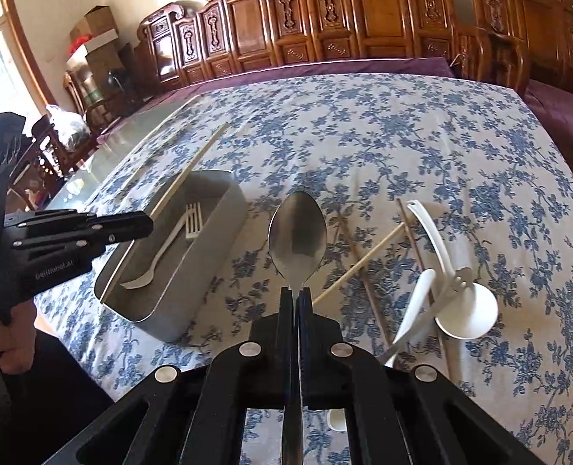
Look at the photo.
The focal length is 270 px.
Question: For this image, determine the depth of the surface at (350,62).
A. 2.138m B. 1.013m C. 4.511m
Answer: B

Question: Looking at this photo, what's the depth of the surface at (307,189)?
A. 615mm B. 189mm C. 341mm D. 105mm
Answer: C

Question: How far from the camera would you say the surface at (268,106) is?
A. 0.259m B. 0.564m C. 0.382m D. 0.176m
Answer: B

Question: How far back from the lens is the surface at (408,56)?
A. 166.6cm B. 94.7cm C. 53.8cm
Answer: B

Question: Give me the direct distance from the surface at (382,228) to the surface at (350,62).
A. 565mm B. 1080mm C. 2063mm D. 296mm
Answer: B

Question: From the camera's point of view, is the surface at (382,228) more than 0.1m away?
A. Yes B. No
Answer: A

